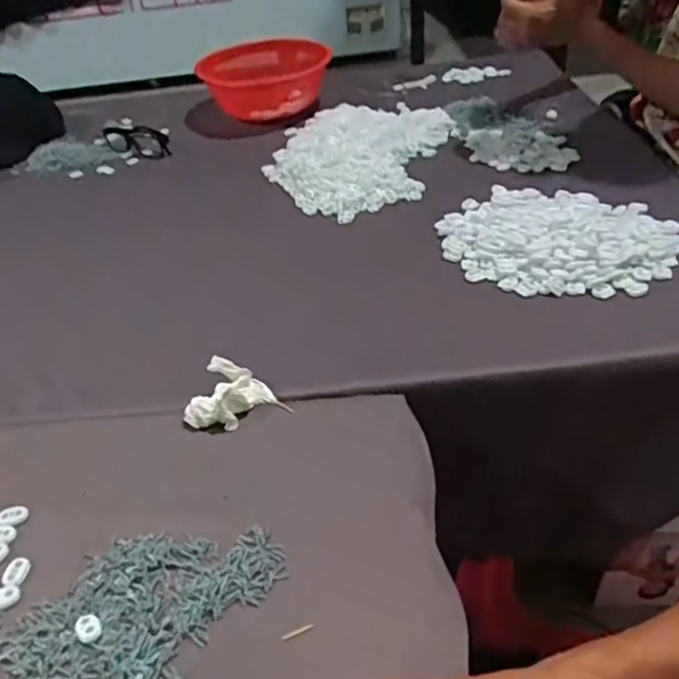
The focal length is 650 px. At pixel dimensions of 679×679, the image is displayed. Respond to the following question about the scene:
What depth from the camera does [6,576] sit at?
46.3cm

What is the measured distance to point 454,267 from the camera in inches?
29.16

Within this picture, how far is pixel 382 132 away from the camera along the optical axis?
987 mm

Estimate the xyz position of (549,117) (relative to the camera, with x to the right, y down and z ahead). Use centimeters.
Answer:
(32.6, -34.5, 100.8)

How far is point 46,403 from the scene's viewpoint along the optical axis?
62.6 centimetres

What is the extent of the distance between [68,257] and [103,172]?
32.4cm

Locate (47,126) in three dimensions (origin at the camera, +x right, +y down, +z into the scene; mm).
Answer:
(-519, -379, 1153)

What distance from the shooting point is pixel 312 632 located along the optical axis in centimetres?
42.4

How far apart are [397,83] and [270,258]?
521 millimetres

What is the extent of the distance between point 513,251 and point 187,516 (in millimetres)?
456

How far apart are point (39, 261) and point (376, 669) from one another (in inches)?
23.24

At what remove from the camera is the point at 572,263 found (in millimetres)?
700

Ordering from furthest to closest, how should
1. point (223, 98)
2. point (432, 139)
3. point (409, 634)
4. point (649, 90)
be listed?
1. point (223, 98)
2. point (432, 139)
3. point (649, 90)
4. point (409, 634)

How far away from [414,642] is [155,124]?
108.9 centimetres

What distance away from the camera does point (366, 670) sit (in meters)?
0.410

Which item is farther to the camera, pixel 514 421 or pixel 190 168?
pixel 190 168

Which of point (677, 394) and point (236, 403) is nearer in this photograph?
point (236, 403)

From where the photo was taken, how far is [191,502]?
1.676 feet

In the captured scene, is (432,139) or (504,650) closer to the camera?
(504,650)

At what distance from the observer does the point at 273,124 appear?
1170mm

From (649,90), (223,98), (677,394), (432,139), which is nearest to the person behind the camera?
(677,394)

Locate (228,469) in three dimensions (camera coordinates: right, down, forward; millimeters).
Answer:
(-91, 107, 534)

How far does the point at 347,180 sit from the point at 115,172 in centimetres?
41.0
